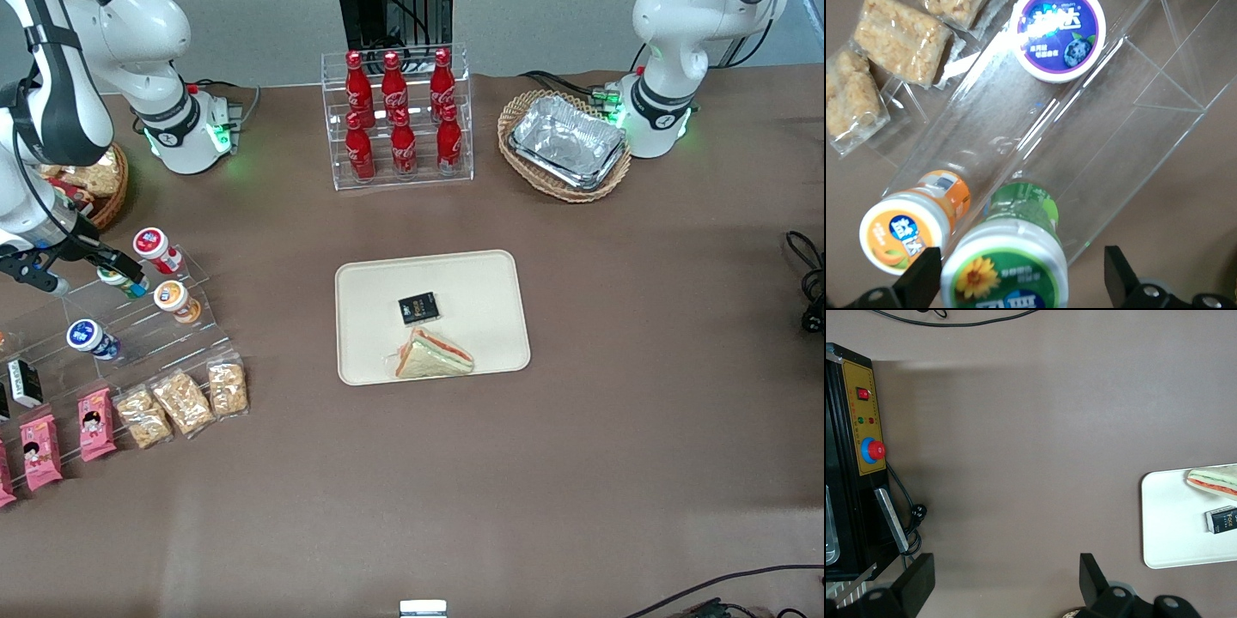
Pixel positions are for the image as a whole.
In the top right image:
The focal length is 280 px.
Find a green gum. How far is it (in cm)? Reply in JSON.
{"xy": [1005, 278], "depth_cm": 11.5}
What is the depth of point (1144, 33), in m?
0.317
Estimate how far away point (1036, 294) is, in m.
0.116
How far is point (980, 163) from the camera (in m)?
0.345
